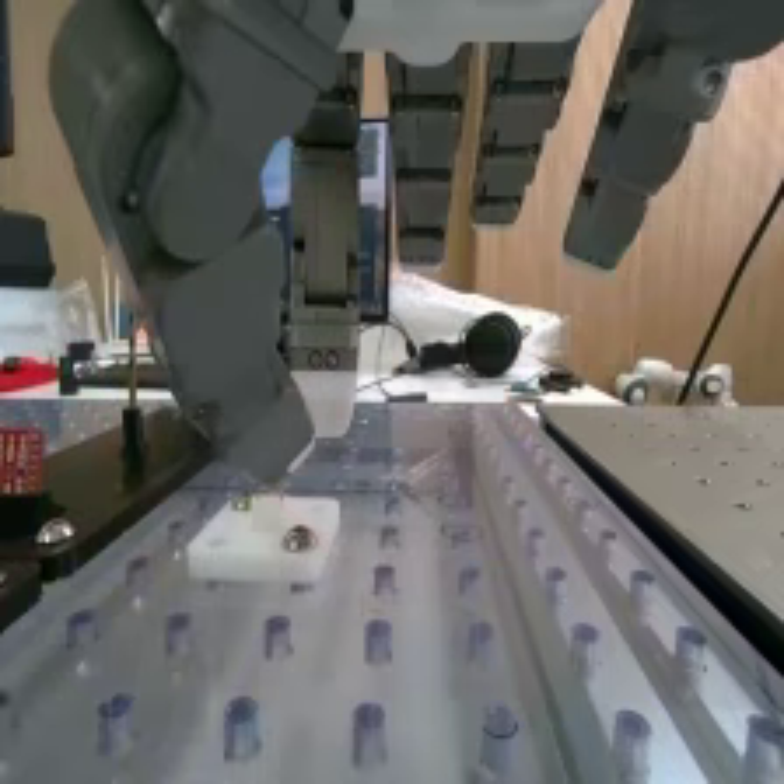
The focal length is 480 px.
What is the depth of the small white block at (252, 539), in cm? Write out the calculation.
Actual size ≈ 4.1 cm
Edges: (194, 539), (334, 539)
Apparent size = 334 − 194 = 140 px
Depth = focal length × actual size / apparent size = 480 × 4.1 / 140 = 14.1 cm
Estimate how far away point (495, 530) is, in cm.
16.5
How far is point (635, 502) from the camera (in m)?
0.20
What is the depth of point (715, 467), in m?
0.23
